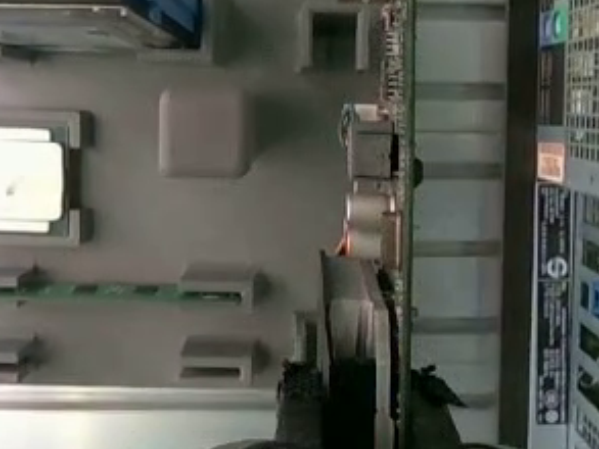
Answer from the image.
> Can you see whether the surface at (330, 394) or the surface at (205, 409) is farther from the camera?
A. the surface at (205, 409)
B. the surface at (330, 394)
A
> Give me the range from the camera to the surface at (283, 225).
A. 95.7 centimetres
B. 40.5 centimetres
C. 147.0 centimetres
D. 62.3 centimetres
B
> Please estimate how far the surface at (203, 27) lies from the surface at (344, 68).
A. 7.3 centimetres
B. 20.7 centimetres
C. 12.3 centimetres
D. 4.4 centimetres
A
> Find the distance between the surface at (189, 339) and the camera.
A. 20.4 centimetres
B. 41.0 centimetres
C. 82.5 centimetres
B
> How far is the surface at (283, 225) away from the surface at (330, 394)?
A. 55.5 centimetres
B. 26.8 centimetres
B
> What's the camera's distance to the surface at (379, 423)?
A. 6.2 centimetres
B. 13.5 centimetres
B
